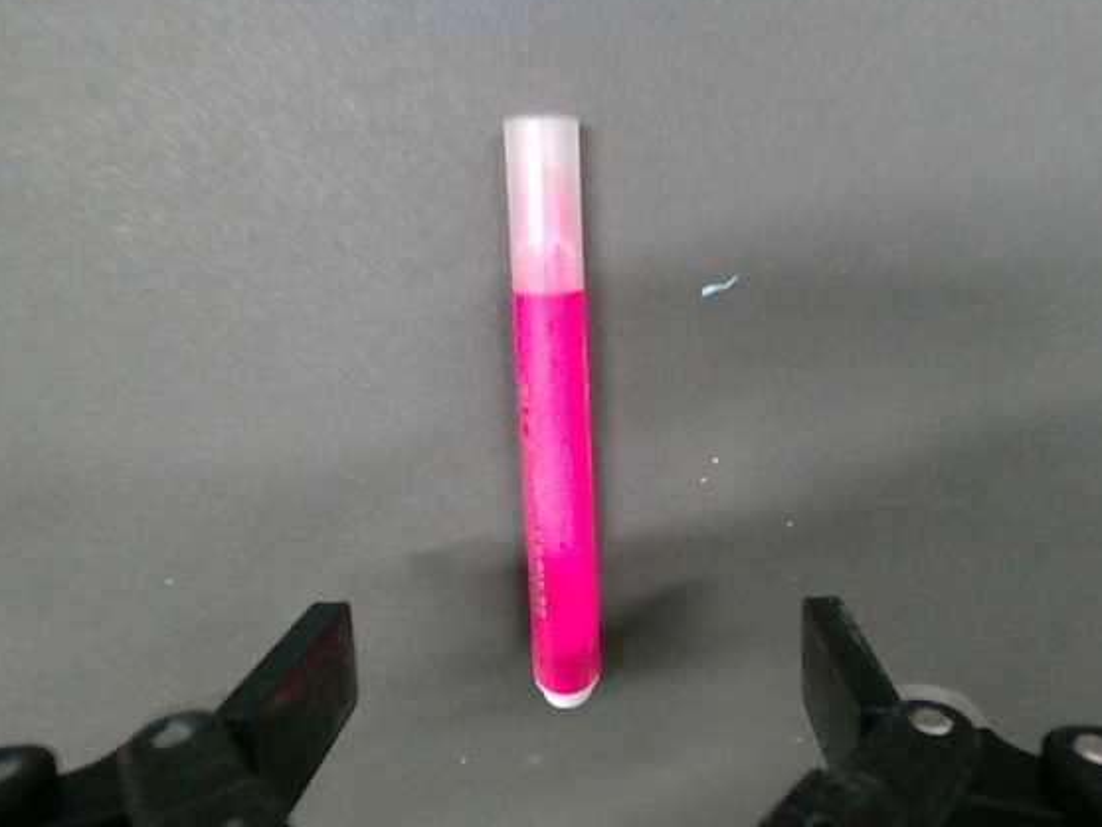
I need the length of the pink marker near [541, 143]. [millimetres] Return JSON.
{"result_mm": 137}

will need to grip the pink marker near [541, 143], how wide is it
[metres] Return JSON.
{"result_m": 0.015}

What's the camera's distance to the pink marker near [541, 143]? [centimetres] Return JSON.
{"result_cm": 16.0}

